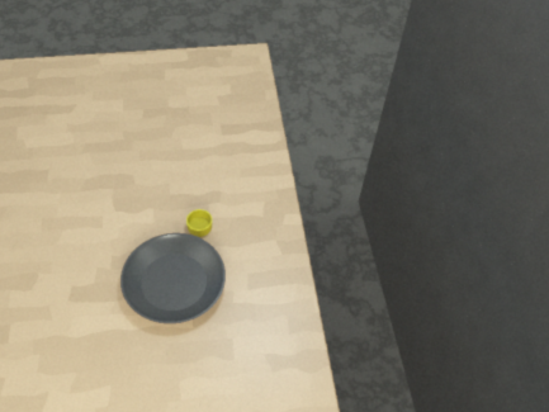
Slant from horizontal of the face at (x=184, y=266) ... 0°
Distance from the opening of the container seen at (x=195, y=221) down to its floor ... 2 centimetres
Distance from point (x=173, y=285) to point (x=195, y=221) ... 14 centimetres
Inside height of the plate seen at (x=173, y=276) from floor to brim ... 2 centimetres
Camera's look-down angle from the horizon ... 52°
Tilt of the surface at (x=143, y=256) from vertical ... 60°
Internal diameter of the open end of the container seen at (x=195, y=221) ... 4 centimetres
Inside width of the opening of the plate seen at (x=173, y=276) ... 17 centimetres
